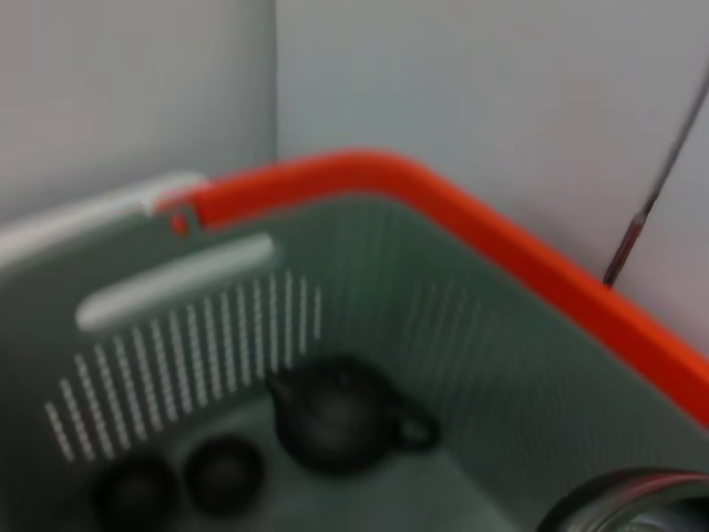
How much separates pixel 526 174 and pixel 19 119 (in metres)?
0.426

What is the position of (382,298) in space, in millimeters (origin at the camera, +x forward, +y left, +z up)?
(421, -14, -19)

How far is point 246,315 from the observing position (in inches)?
15.73

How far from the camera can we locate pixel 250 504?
40.0 cm

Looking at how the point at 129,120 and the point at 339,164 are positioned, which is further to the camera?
the point at 129,120

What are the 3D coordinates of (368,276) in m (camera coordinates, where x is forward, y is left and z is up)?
(0.412, -0.005, -0.005)

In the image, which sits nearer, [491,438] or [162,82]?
[491,438]

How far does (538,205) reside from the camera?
0.375 metres

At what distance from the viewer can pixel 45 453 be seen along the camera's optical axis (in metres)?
0.354

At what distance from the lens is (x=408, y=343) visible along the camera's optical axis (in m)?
0.427

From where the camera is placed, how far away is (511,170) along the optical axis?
38.6cm

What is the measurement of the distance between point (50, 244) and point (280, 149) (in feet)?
1.277

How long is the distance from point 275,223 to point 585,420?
7.38 inches

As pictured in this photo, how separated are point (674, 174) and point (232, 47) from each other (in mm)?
442

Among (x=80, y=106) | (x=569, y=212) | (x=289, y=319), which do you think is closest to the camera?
(x=569, y=212)

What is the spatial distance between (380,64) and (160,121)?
0.260 m

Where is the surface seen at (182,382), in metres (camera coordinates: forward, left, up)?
(0.401, 0.106, -0.068)

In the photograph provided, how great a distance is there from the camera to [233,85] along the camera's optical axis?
646 mm

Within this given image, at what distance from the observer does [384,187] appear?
14.70 inches

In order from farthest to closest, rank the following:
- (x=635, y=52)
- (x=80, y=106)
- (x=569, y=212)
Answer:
(x=80, y=106) > (x=569, y=212) > (x=635, y=52)

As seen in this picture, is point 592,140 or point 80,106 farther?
point 80,106

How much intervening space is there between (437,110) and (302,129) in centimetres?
20.7

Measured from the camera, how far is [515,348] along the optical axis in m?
0.353
